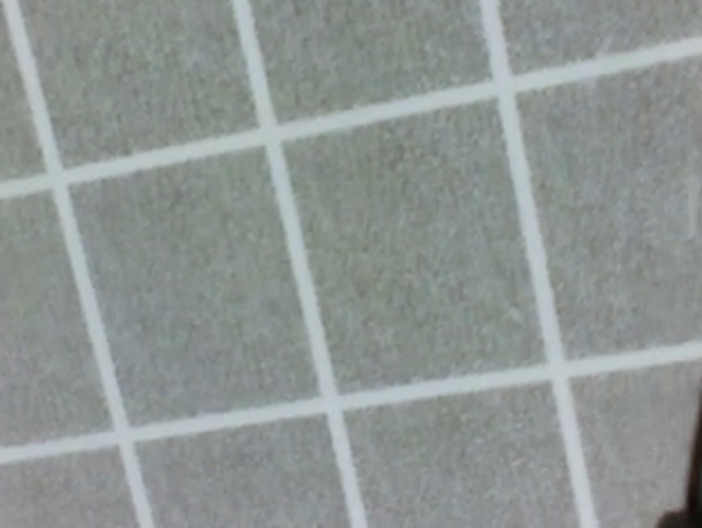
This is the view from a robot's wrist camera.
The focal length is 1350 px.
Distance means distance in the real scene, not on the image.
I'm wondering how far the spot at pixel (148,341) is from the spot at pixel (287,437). Around 3.0 cm.
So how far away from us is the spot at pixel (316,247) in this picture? Maybe 23.0 cm.
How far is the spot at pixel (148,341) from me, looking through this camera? The depth is 23.8 cm.
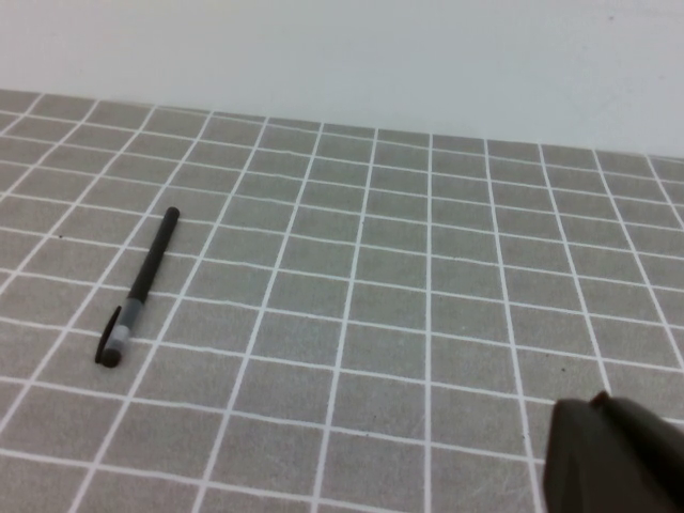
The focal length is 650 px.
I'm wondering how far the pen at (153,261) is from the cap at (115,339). Around 7.1 cm.
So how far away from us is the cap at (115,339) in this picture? Maybe 33.3 cm.
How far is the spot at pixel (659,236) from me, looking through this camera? The depth is 47.3 cm.
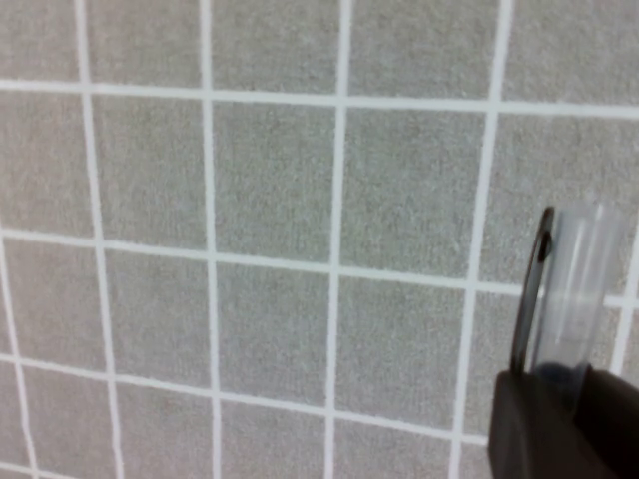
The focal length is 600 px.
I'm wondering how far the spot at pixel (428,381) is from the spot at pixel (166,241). Around 9.0 cm.
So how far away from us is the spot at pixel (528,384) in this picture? Maybe 10.8 cm.
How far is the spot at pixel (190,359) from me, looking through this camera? The depth is 19.9 cm.
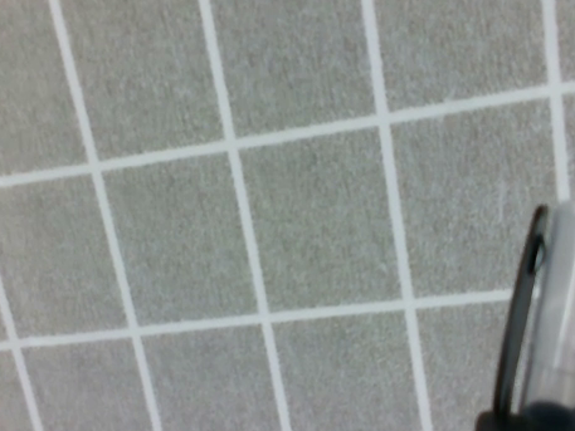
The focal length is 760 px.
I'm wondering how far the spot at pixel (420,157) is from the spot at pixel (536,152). Around 2.7 cm.
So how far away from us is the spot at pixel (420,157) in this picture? Maybe 19.1 cm.
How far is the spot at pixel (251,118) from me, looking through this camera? The depth is 19.5 cm.
